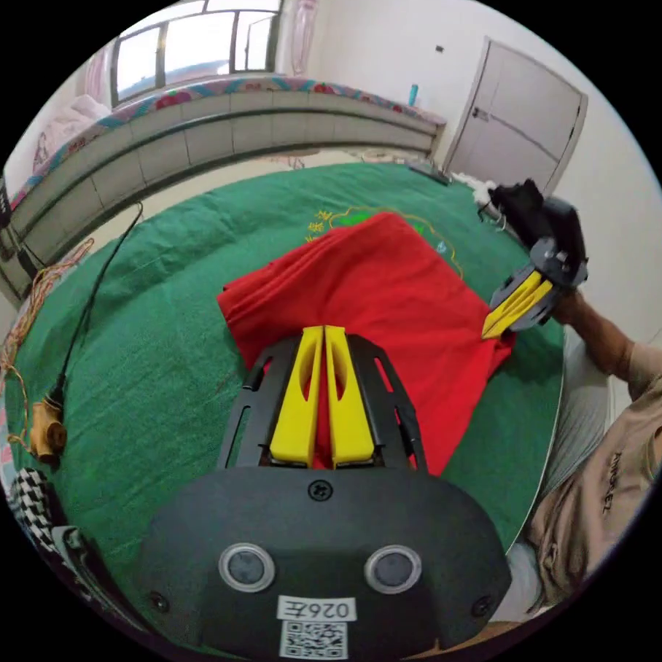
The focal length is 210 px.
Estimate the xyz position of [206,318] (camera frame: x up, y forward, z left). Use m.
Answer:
(0.013, 0.187, 0.126)

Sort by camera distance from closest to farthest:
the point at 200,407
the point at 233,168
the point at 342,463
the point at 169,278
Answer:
the point at 342,463 → the point at 200,407 → the point at 169,278 → the point at 233,168

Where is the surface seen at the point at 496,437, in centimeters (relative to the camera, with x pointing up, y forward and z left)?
(-11.9, 16.7, -18.7)

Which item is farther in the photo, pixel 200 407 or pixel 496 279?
pixel 496 279

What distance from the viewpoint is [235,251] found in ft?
0.806

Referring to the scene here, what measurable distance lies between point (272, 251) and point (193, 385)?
184 millimetres

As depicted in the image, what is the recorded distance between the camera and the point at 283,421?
0.071 m

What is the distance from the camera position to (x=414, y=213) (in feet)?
1.195

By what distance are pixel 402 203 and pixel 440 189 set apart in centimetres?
28.3

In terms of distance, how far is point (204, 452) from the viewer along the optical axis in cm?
12.6

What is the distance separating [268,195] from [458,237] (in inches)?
15.02

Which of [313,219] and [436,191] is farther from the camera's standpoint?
[436,191]

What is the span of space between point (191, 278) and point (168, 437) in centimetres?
18.2

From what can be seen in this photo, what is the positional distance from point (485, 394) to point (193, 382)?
30.2cm

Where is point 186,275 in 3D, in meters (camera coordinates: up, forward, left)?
(0.072, 0.219, 0.184)

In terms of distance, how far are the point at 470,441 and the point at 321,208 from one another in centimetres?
39.0

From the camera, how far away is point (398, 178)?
1.532ft

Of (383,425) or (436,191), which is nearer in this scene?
(383,425)

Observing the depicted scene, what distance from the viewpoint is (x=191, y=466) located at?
0.118m

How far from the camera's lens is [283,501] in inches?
1.65

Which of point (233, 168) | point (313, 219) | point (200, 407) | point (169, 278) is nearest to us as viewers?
point (200, 407)

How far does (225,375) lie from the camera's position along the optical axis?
16.1cm

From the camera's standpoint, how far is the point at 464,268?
30.1 centimetres
